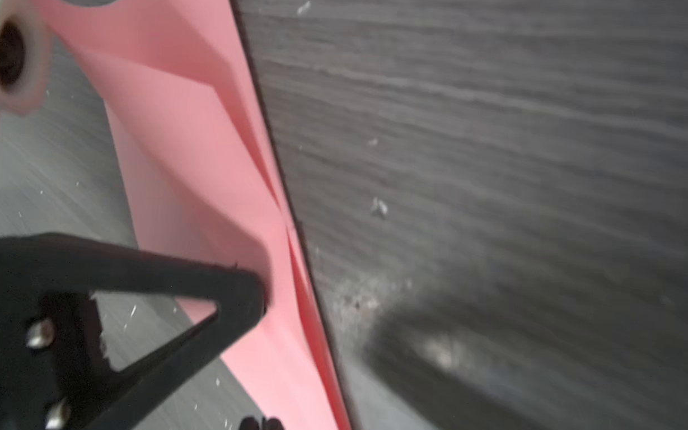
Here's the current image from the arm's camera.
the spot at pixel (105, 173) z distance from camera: 17.2 centimetres.
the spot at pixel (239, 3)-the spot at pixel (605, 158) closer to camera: The spot at pixel (605, 158).
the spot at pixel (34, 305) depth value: 8.1 centimetres.
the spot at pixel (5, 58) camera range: 9.4 centimetres.
